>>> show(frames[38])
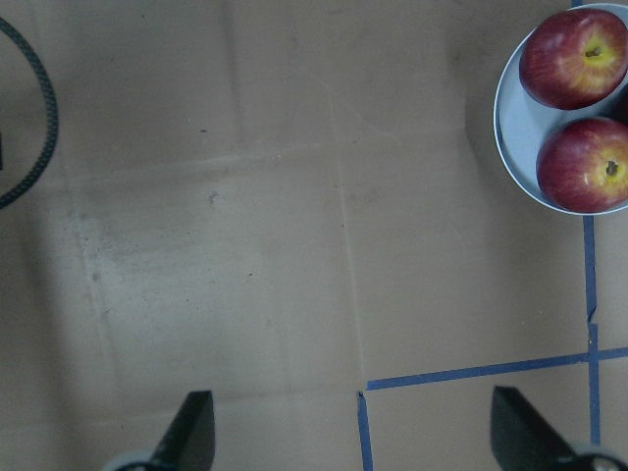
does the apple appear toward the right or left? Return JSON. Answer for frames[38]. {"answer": "right"}
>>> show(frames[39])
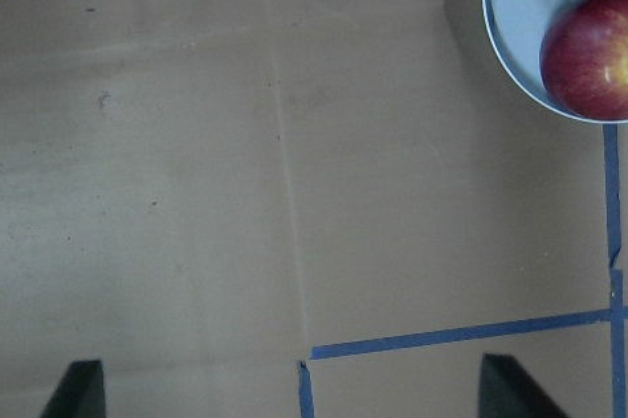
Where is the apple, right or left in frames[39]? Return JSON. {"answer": "right"}
